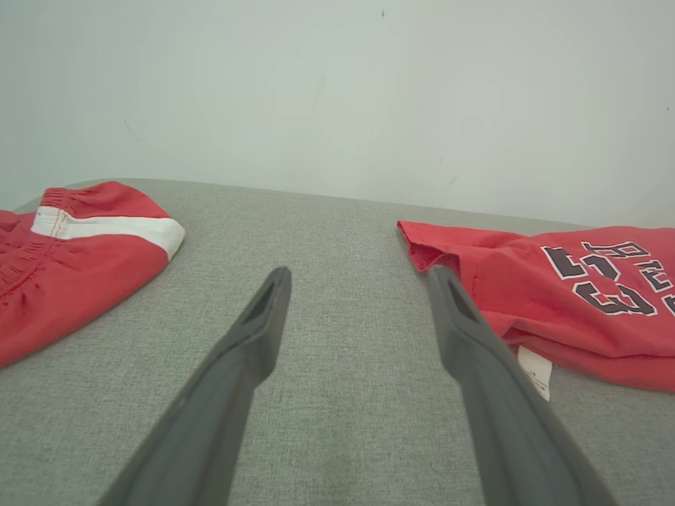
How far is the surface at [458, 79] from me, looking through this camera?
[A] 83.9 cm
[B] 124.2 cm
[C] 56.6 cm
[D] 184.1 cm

[C] 56.6 cm

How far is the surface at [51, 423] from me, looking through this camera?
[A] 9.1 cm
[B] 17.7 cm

[B] 17.7 cm

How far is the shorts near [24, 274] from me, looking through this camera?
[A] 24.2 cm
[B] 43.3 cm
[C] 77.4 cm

[A] 24.2 cm

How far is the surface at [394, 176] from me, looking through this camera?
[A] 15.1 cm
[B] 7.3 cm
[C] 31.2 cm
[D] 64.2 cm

[D] 64.2 cm

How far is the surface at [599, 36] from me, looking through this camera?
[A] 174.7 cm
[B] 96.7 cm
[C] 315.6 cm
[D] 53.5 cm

[D] 53.5 cm

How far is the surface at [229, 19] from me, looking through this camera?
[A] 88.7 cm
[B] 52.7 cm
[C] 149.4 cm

[B] 52.7 cm

